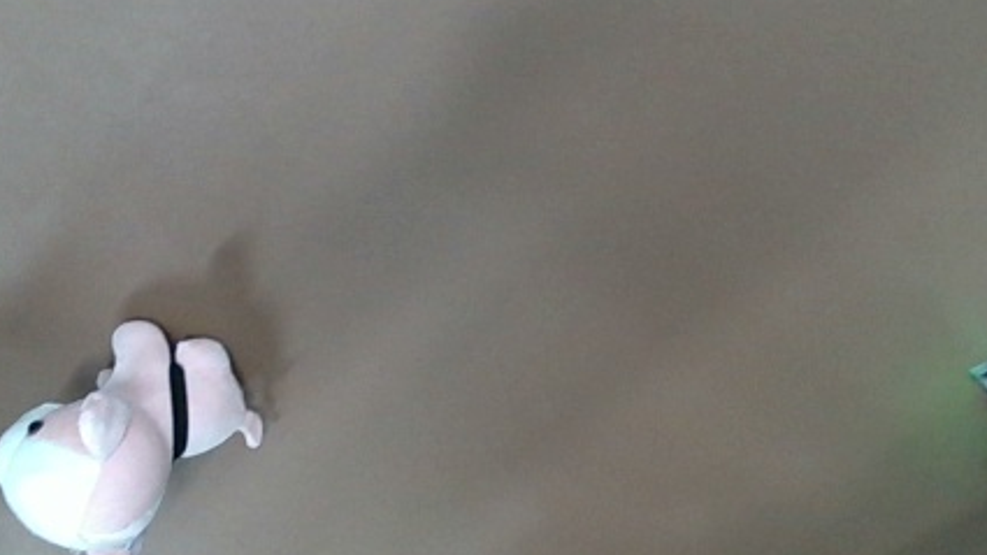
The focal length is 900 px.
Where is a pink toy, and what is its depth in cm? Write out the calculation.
Pixel: (82, 467)
Endpoints: (35, 535), (221, 349)
Size in the image = √((221 − 35)² + (535 − 349)²) = 263 px
Actual size ≈ 18.2 cm
Depth = focal length × actual size ÷ size in the image = 900 × 18.2 ÷ 263 = 62.3 cm
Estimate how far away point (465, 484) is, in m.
0.782
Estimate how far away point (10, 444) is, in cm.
61.2
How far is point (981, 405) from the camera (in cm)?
68.3
